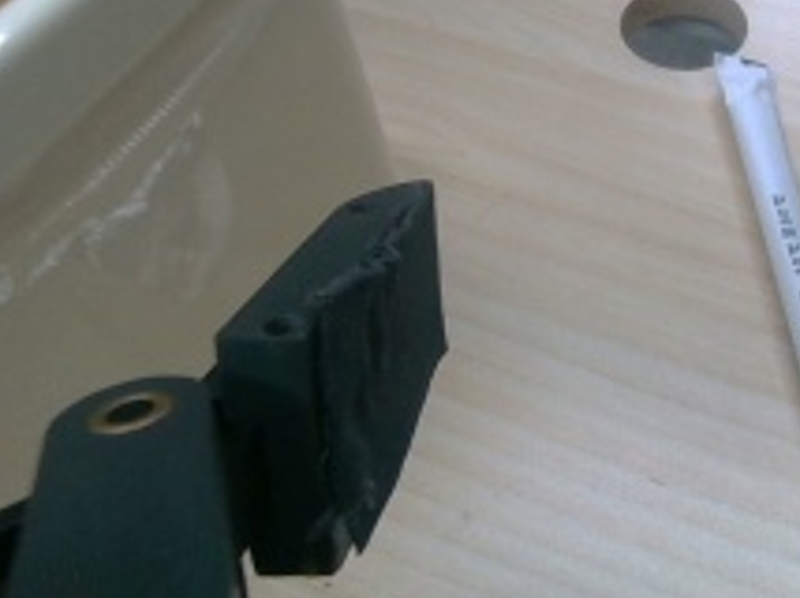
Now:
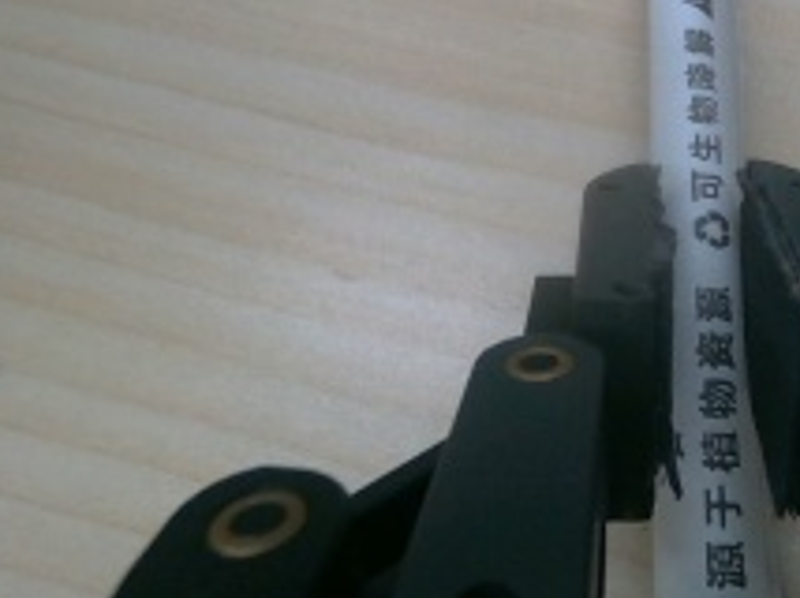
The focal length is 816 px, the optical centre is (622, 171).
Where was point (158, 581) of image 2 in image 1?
on the gripper
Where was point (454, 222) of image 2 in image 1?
[718, 455]
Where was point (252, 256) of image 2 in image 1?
[603, 463]
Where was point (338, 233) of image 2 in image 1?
[651, 455]
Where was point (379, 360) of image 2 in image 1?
[681, 535]
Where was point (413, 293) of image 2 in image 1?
[697, 496]
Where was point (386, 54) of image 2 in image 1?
[671, 343]
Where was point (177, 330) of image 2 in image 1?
[565, 505]
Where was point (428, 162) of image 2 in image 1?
[700, 416]
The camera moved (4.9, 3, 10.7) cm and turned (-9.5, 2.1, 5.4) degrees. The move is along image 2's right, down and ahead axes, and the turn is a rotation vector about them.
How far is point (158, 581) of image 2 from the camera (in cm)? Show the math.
Same point in image 1: it moves with the camera, so can't triangulate
Depth by eye ≈ 4.9 cm
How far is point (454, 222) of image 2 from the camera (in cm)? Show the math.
Same point in image 1: (718, 455)
Lens distortion: small
With the camera's turn undone = (718, 455) rotated by (9.5, -2.1, -5.4) degrees = (703, 301)
Disparity in x = 703 - 454 = 249 px
Pixels from centre = 703 - 622 = 81 px
Depth = (focal length · move right - pixels from centre · move ahead) / disparity = (816 · 4.9 - 81 · 10.7) / 249 = (3998.4 - 866.7) / 249 = 3131.7 / 249 = 12.6 cm
